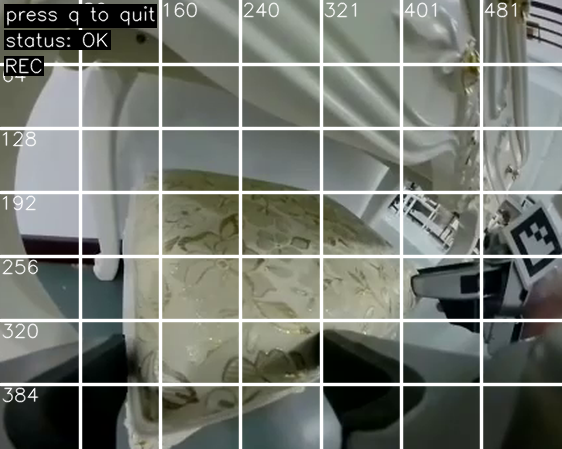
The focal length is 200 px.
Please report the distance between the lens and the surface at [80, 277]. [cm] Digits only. 37.3
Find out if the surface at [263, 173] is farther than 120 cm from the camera no
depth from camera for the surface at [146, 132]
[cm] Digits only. 35.3
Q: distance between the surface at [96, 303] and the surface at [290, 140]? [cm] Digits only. 69.8
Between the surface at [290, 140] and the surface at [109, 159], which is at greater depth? surface at [290, 140]
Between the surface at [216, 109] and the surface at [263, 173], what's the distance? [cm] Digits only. 21.7
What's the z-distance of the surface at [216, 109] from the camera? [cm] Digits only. 40.6
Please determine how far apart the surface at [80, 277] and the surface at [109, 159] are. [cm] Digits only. 39.3
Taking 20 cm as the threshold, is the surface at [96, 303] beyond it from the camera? yes
